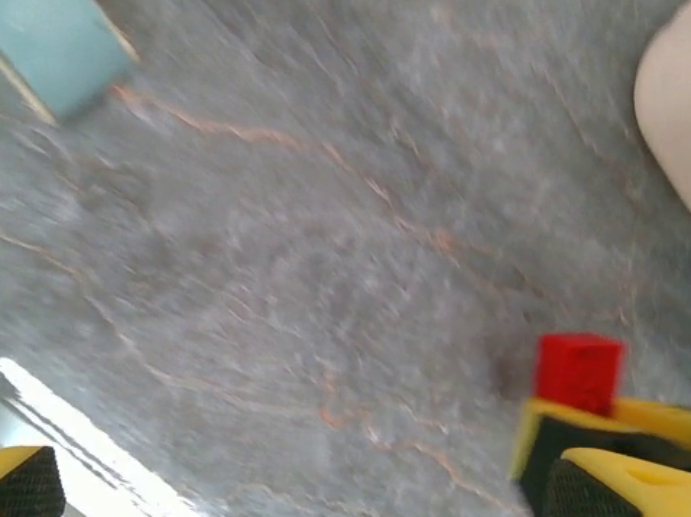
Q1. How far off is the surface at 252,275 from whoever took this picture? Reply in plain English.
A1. Around 24.9 cm.

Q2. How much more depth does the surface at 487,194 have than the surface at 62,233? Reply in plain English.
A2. The surface at 487,194 sits 7.3 cm further back.

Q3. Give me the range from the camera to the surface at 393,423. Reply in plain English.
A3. It's roughly 28.5 cm from the lens.

